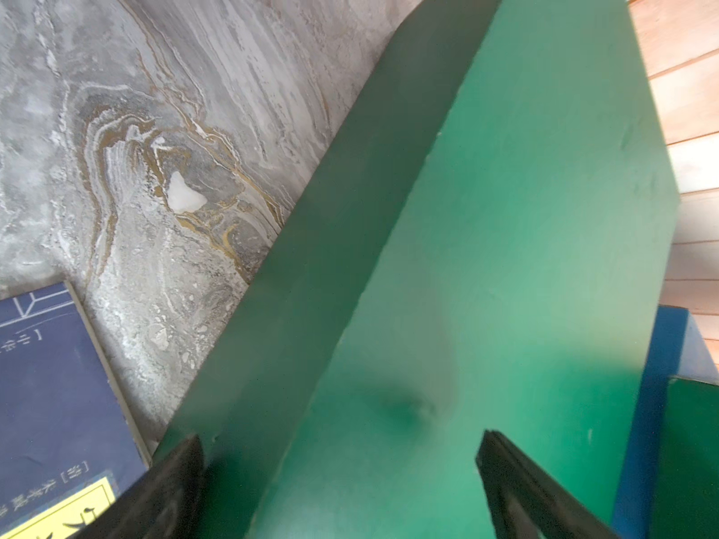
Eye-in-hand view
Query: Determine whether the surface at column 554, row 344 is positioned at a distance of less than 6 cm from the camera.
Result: no
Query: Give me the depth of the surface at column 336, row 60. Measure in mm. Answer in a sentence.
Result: The surface at column 336, row 60 has a depth from the camera of 219 mm.
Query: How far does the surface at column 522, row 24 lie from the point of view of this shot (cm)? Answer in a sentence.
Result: The z-distance from the camera to the surface at column 522, row 24 is 12.7 cm.
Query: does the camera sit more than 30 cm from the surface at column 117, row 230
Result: no
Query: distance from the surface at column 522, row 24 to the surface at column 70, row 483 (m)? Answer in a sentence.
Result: The 3D distance between the surface at column 522, row 24 and the surface at column 70, row 483 comes to 0.269 m.
